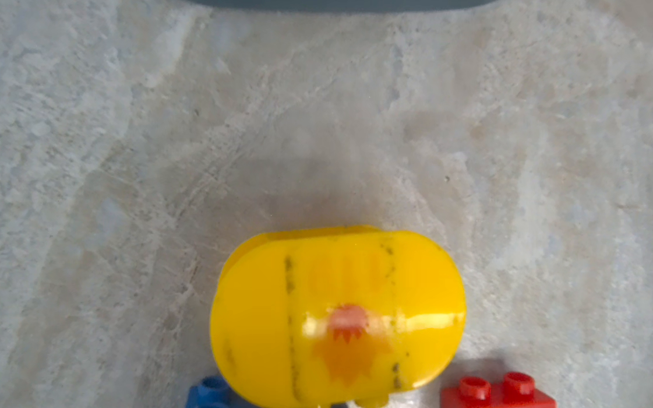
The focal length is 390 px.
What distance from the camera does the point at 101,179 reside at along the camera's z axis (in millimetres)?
109

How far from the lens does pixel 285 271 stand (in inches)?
3.54

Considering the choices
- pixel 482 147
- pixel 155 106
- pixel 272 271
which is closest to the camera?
pixel 272 271

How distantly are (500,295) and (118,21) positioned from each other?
145 millimetres

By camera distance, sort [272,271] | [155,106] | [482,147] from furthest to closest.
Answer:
[482,147], [155,106], [272,271]

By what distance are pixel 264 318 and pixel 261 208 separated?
0.039 meters

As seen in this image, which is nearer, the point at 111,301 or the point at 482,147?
the point at 111,301

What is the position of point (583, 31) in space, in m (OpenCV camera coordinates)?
(0.087, -0.054, 0.144)

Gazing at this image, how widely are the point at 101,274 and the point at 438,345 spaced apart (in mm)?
95

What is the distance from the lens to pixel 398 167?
0.129 meters

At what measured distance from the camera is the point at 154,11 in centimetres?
11.2

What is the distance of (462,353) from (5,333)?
0.142 metres

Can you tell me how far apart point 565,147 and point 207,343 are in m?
0.135

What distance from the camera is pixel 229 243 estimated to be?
0.384 ft

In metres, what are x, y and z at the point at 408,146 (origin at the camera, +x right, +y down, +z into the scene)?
(0.026, -0.017, 0.130)

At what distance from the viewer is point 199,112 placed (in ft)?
0.377

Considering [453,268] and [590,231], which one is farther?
[590,231]

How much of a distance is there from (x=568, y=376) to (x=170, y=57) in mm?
168

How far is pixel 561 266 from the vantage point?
144 mm

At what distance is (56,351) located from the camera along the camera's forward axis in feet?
0.347

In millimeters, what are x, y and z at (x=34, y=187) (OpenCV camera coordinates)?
(-82, -4, 105)

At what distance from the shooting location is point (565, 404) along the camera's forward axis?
14.5 cm

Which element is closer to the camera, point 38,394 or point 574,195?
point 38,394
